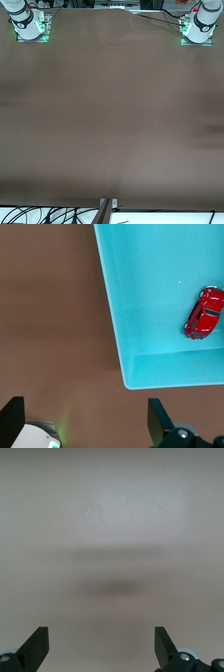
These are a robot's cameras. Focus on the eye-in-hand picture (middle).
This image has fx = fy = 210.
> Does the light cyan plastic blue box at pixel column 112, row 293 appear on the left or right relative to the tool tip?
Right, no doubt.
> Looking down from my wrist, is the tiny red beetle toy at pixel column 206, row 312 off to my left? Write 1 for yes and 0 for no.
0
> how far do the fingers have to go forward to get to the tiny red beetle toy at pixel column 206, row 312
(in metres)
The tiny red beetle toy at pixel column 206, row 312: 0.222 m.
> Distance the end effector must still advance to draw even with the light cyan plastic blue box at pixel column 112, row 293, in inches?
7.2 in ahead.
